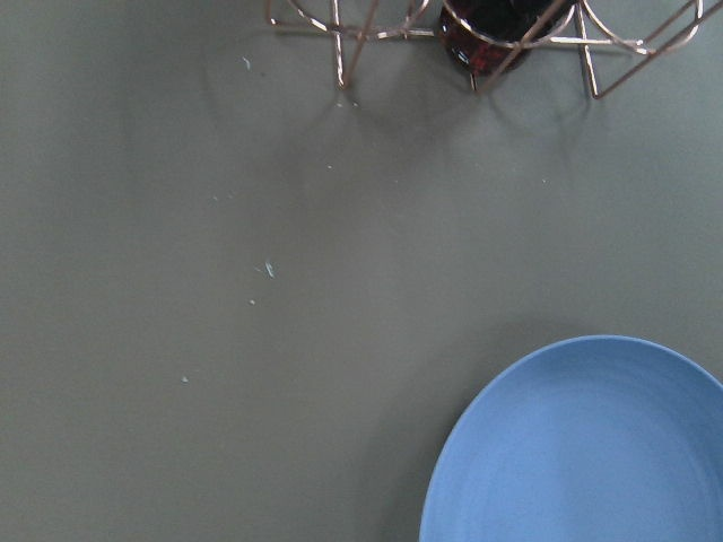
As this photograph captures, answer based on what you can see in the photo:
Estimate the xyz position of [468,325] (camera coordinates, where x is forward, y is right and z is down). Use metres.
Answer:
(0.312, 0.063, 0.031)

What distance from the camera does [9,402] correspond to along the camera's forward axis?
0.254 meters

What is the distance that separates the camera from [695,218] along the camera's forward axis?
1.184 ft

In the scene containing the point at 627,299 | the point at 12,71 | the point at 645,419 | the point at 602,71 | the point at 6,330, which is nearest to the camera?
the point at 6,330

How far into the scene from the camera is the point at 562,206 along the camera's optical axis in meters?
0.340

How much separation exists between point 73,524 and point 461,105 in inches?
12.49

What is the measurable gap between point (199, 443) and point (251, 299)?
7.8 cm

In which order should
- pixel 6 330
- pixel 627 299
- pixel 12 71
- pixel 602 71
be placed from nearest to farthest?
pixel 6 330
pixel 12 71
pixel 627 299
pixel 602 71

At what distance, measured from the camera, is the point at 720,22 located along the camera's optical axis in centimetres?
40.0

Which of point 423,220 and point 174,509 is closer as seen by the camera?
point 174,509

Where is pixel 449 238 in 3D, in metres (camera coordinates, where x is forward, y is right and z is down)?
(0.319, 0.053, -0.021)

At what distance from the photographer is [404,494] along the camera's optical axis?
286 millimetres

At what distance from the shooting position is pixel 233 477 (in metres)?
0.269

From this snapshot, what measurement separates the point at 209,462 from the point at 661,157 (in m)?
0.350

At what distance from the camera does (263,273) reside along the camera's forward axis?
29.2 cm

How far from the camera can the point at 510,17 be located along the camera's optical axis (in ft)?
0.932

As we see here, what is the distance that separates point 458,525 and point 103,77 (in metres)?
0.313

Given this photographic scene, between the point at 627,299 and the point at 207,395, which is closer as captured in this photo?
the point at 207,395

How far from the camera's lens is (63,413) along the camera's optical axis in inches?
10.17

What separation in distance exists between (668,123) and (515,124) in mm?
119

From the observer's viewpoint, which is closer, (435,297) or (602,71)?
(435,297)

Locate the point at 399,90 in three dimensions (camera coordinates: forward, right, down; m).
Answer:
(0.330, 0.023, -0.115)

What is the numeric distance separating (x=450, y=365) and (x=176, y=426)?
0.152 metres
